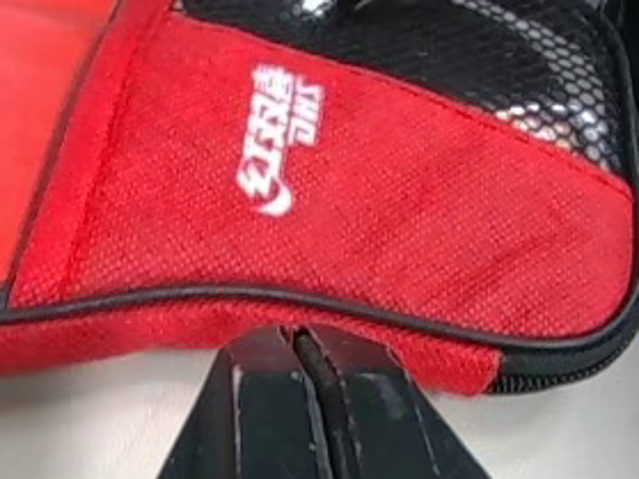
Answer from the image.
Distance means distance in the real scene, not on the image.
distance the spot at pixel (617, 292) and the spot at pixel (555, 301)
-> 0.017 metres
Distance, the spot at pixel (358, 56) to the spot at pixel (303, 234)?
a: 0.028 metres
b: 0.055 metres
c: 0.107 metres
d: 0.210 metres
-> b
If I'm looking through this camera, how far away is the spot at pixel (388, 276)?
a: 0.181 metres
b: 0.394 metres
-> a
How far does the spot at pixel (358, 56) lie from the point of view of this shot?
a: 0.453 metres
b: 0.146 metres
c: 0.311 metres
d: 0.213 metres
-> d
Between the spot at pixel (232, 370) and the spot at pixel (303, 234), how much farther out is the latter?
a: 0.100 metres
b: 0.257 metres
c: 0.160 metres
d: 0.412 metres
-> a
Tell me the distance from the camera to the spot at pixel (555, 301).
a: 0.049 metres
b: 0.193 metres
c: 0.097 metres
-> b
Could you estimate how far the spot at pixel (537, 74) is from the camera?
a: 0.973 metres
b: 0.370 metres
c: 0.228 metres
d: 0.600 metres
-> c
